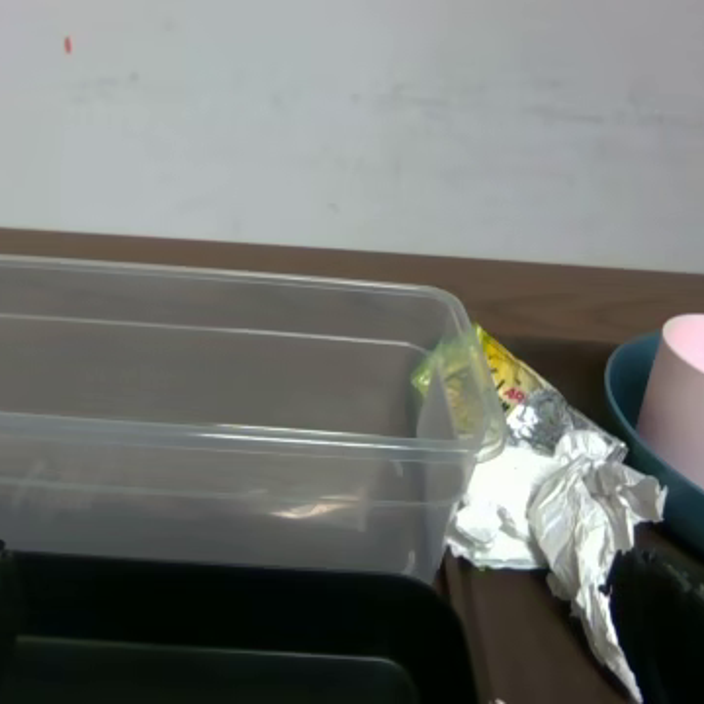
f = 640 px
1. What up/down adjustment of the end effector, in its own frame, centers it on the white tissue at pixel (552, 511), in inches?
4.5 down
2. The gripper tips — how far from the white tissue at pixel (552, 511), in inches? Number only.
8.5
